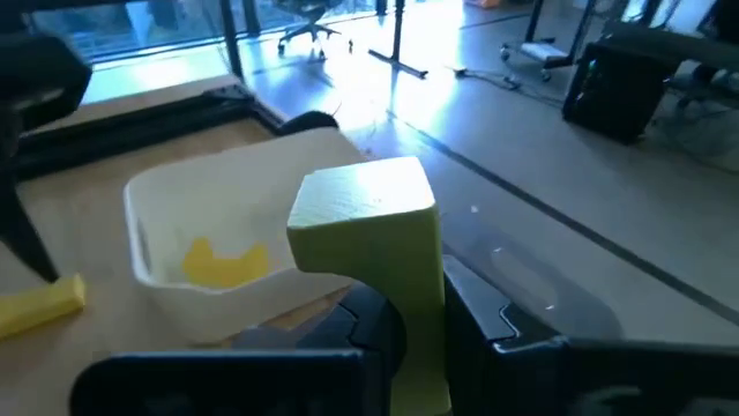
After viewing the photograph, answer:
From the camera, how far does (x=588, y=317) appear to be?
23.2 centimetres

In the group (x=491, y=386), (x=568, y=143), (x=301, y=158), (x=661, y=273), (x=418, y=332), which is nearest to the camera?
(x=491, y=386)

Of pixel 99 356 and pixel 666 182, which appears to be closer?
pixel 99 356

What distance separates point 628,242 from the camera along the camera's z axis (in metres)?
1.70

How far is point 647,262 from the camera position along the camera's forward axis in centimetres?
160.8

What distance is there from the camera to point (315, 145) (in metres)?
0.38

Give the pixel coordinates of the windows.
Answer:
[173,26]

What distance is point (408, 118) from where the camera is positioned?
2.51 meters

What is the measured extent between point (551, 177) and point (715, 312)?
919 millimetres

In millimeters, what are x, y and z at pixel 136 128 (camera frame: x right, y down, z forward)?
(-321, -109, 499)

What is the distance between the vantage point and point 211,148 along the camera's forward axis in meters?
0.50

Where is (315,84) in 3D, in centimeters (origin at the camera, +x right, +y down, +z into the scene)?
(-45.8, -94.6, 283.7)

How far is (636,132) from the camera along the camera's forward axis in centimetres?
229.8

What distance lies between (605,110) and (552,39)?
1.46 m

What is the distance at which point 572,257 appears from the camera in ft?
5.28

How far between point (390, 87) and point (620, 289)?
205.4cm

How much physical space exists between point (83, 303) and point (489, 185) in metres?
1.88
